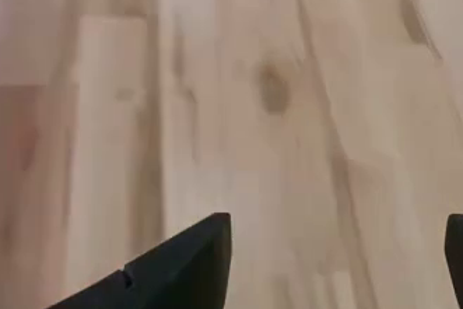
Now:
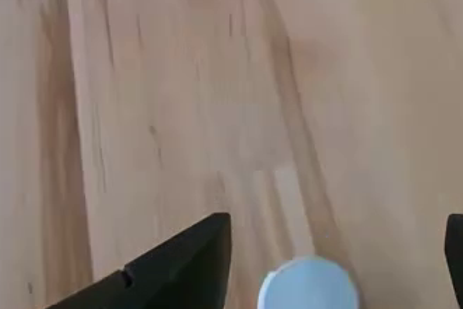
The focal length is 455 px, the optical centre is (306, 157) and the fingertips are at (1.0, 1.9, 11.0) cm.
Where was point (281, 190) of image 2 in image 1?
[338, 294]
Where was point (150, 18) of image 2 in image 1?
[231, 129]
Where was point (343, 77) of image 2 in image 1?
[389, 198]
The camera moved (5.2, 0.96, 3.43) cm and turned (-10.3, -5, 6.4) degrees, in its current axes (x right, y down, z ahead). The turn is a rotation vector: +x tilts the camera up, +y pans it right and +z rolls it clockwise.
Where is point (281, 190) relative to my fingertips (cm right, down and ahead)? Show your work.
Same point in image 1: (338, 294)
Lens distortion: small
Without the rotation = (338, 294) rotated by (10.3, 5, -6.4) degrees = (387, 203)
Shift in x = 387 - 281 = 106 px
Pixels from centre = 387 - 306 = 81 px
Depth = (focal length * move right - pixels from centre * move ahead) / shift = (455 * 5.2 - 81 * 3.43) / 106 = (2366 - 277.83) / 106 = 2088.17 / 106 = 19.7 cm
Right of the camera = (x - centre x) * depth / focal length = (281 - 306) * 19.7 / 455 = -1.1 cm
Down from the camera = (y - centre y) * depth / focal length = (190 - 157) * 19.7 / 455 = 1.4 cm
Offset = (right, down, depth) - fingertips = (-1.1, 1.4, 19.7) - (1.0, 1.9, 11.0) = (-2.1, -0.5, 8.7) cm
Between the fingers? no
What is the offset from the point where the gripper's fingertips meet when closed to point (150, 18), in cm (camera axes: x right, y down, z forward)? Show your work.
Same point in image 1: (231, 129)
Lens distortion: small
Without the rotation = (231, 129) rotated by (10.3, 5, -6.4) degrees = (263, 53)
Shift in x = 263 - 150 = 113 px
Pixels from centre = 263 - 306 = -43 px
Depth = (focal length * move right - pixels from centre * move ahead) / shift = (455 * 5.2 - (-43) * 3.43) / 113 = (2366 - (-147.49)) / 113 = 2513.49 / 113 = 22.2 cm
Right of the camera = (x - centre x) * depth / focal length = (150 - 306) * 22.2 / 455 = -7.6 cm
Down from the camera = (y - centre y) * depth / focal length = (18 - 157) * 22.2 / 455 = -6.8 cm
Offset = (right, down, depth) - fingertips = (-7.6, -6.8, 22.2) - (1.0, 1.9, 11.0) = (-8.6, -8.7, 11.2) cm
Between the fingers? no
